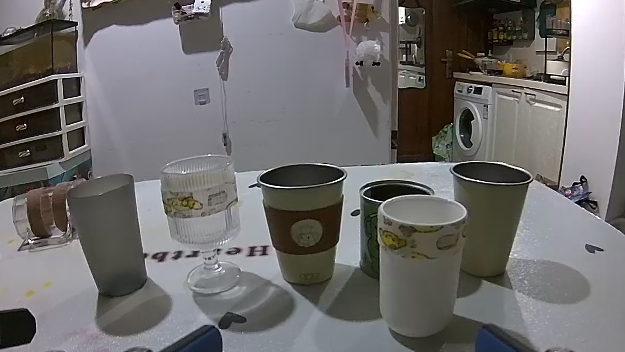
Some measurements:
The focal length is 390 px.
Edge to edge, how wide is the white taped cup?
A) 6.0 cm
B) 18.5 cm
C) 12.7 cm
D) 8.7 cm
A) 6.0 cm
Determine the length of the white taped cup.
A) 11.5 cm
B) 6.6 cm
A) 11.5 cm
Out of the grey tumbler and the white taped cup, which one is the farther away?
A) the white taped cup
B) the grey tumbler
B) the grey tumbler
